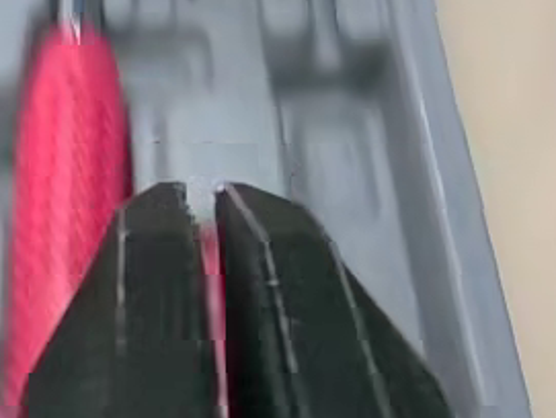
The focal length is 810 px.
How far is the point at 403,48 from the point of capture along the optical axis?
0.163m

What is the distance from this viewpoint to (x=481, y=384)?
127 millimetres

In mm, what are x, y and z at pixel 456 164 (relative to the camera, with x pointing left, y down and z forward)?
(-31, -8, 148)

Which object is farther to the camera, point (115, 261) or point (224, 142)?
point (224, 142)

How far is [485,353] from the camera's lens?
13.0 cm

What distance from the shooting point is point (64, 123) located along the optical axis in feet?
0.503

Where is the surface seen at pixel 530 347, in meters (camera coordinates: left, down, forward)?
(-0.045, 0.025, 0.152)

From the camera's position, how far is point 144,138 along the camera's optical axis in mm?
165

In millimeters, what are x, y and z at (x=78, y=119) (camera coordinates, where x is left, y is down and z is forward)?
(39, -17, 154)

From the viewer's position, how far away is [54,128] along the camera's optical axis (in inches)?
6.03

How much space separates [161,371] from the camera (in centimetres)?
6.2

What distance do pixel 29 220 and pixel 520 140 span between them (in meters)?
0.103

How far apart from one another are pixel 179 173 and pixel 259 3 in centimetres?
5.2

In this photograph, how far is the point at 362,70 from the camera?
17.0 cm

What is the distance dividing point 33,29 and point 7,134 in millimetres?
28

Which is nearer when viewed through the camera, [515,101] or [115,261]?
[115,261]

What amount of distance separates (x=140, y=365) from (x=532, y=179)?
128 millimetres

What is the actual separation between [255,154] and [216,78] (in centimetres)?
2.6

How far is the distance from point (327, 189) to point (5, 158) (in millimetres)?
65

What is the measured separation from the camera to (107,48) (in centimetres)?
17.6
